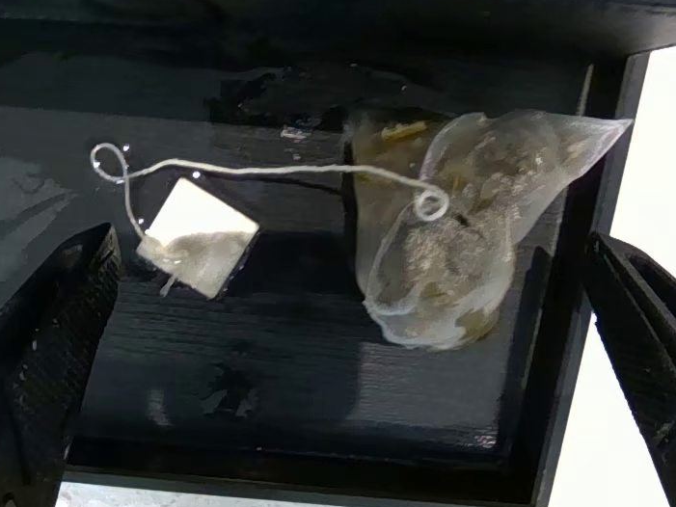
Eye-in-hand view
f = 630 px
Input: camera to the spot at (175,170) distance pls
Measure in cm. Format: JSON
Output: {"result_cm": 14.3}
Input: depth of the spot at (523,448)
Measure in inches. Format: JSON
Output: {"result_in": 6.4}
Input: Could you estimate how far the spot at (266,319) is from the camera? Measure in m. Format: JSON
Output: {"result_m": 0.151}
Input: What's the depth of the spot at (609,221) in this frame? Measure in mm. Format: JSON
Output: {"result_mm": 149}
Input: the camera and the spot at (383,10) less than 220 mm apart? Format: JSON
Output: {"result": true}
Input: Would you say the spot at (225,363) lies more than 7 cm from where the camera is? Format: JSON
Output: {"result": true}
